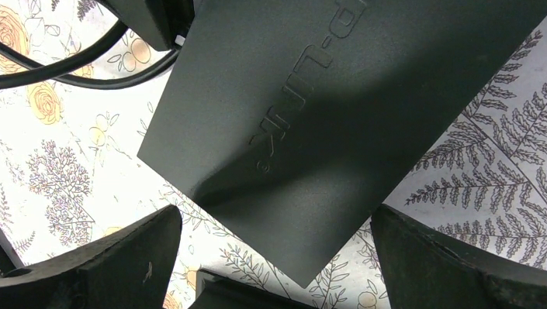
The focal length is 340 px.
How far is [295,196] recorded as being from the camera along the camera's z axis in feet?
0.443

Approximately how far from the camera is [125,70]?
0.180 m

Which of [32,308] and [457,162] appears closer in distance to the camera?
[32,308]

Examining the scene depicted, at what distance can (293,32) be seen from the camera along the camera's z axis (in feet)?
0.394

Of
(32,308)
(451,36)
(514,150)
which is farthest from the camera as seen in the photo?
(514,150)

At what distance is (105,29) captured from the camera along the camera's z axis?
178 mm

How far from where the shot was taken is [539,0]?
9.3 cm

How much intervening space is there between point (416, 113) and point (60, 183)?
0.219 meters

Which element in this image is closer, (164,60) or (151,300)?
(151,300)

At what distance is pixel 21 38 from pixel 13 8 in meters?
0.016

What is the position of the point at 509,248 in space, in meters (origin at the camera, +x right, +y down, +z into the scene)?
(0.098, 0.039, 0.134)

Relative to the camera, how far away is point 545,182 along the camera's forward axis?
0.125 metres

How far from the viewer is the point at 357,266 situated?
160mm

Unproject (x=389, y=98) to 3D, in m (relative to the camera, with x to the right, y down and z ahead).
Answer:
(0.039, -0.019, 0.114)

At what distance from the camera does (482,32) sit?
0.099 m

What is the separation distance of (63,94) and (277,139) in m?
0.146

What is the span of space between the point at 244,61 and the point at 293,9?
0.084ft

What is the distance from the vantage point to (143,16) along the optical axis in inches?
5.11

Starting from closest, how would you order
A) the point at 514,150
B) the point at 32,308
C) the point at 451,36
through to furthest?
the point at 32,308 → the point at 451,36 → the point at 514,150

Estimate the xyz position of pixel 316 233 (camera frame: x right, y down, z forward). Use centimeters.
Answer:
(1.7, 3.2, 13.6)

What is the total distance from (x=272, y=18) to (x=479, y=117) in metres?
0.086

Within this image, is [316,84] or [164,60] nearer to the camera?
[316,84]

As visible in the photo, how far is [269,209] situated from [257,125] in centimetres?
3.6
